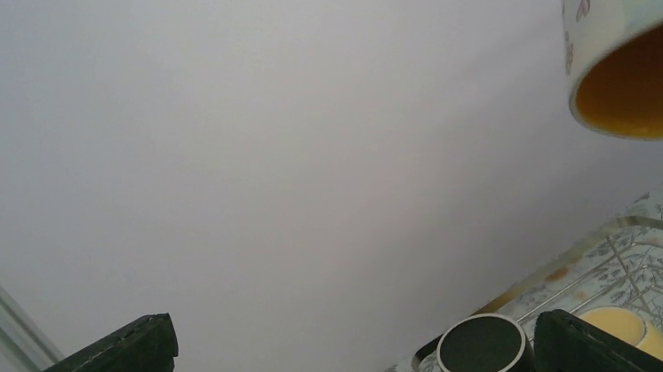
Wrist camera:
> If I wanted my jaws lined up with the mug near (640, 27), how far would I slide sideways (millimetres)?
right: 82
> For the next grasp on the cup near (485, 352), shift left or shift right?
right
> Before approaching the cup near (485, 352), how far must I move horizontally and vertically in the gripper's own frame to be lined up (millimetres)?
right: 120 and down: 197
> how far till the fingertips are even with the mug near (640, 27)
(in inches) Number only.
1.9
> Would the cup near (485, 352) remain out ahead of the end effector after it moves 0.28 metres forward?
no
